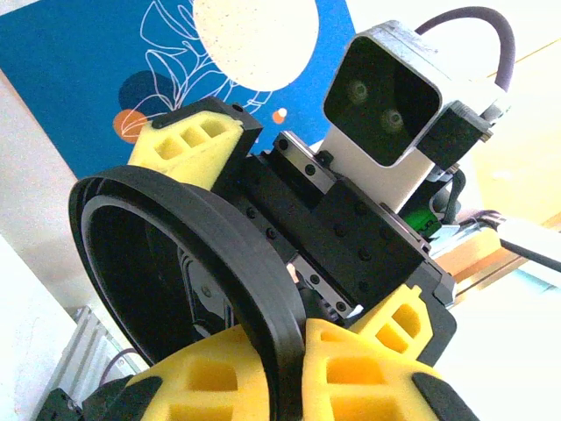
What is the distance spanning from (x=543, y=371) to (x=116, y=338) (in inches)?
63.38

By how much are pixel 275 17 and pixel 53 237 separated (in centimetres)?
59.1

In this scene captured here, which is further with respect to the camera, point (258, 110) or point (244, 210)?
point (258, 110)

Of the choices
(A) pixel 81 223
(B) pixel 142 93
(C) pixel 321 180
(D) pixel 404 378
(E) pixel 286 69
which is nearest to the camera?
(D) pixel 404 378

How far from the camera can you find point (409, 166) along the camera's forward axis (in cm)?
15.5

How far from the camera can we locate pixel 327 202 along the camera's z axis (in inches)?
6.59

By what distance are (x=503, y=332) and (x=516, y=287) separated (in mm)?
256

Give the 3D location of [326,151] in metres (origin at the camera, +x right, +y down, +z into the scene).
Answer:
(0.023, -0.030, 0.178)

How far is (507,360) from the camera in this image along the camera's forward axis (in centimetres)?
145.0

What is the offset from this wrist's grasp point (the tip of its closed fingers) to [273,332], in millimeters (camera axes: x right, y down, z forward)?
(-3, -11, -28)

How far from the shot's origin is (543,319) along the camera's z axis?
1522 mm

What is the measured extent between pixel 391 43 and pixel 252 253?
0.310ft

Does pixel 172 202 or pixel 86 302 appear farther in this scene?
pixel 86 302

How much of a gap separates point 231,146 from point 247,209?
1.61 inches

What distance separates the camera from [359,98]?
0.438 feet

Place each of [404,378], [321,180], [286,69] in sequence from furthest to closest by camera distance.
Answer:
1. [286,69]
2. [321,180]
3. [404,378]

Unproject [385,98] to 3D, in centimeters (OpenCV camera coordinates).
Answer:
(3.9, -4.1, 12.8)

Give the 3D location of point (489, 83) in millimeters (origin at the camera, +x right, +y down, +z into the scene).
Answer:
(79, -48, 129)

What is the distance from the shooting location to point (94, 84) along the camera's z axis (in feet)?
1.964

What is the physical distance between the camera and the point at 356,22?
2.302ft

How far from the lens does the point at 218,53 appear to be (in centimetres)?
64.3

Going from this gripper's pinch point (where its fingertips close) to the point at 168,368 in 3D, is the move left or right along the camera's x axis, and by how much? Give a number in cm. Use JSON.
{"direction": "left", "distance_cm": 2.3}

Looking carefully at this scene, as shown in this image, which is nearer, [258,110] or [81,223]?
[81,223]

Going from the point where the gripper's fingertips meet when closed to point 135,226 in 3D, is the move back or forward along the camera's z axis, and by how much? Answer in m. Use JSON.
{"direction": "forward", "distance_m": 0.020}

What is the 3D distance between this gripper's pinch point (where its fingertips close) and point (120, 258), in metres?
0.064

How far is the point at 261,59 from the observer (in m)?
0.666

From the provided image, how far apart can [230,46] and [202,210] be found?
0.657 meters
